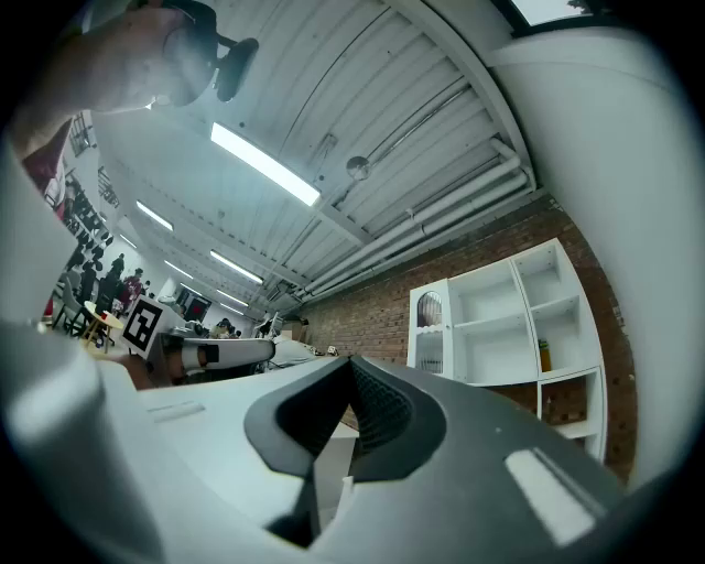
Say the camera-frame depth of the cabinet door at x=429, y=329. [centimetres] Around 95.0 centimetres.
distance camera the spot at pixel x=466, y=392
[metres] I'd estimate 0.056 metres.
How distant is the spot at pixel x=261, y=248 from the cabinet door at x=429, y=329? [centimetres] Close to 296.2 centimetres.
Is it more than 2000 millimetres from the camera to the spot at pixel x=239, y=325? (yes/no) yes
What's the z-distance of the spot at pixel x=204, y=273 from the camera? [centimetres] Depth: 409.2 centimetres.
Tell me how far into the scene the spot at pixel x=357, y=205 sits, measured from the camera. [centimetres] That's 178.3 centimetres.
